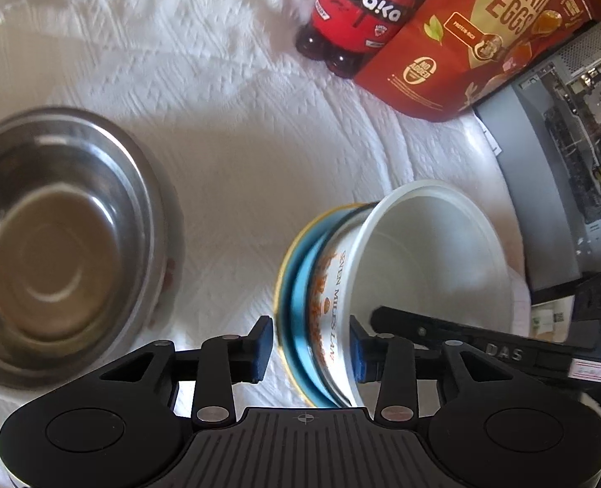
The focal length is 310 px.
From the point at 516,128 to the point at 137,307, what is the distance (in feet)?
1.791

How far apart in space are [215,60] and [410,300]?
0.946 ft

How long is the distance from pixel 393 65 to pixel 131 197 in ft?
1.082

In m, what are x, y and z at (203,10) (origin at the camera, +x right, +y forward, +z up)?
(-0.107, 0.258, 0.255)

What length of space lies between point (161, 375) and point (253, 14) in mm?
365

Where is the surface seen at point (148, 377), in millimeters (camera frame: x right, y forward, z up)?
(-40, 69, -35)

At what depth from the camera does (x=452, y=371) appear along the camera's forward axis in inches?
2.80

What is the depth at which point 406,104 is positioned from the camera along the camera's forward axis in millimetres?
376

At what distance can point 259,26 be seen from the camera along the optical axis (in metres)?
0.291

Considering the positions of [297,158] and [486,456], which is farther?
[297,158]

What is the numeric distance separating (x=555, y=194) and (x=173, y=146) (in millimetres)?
482

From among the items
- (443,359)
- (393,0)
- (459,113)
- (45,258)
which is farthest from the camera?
(459,113)

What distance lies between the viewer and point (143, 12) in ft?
0.738

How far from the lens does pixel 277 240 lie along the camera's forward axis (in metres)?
0.254

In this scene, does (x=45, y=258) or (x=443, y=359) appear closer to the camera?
(x=443, y=359)

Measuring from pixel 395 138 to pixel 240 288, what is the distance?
271 millimetres

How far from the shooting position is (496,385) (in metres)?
0.062

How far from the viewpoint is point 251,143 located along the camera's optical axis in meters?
0.269

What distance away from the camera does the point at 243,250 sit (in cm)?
23.9

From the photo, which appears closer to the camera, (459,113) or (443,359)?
(443,359)

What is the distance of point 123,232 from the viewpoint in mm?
185

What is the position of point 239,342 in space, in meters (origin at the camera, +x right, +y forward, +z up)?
(-0.020, 0.099, -0.033)

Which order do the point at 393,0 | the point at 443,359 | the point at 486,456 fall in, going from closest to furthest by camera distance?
1. the point at 486,456
2. the point at 443,359
3. the point at 393,0
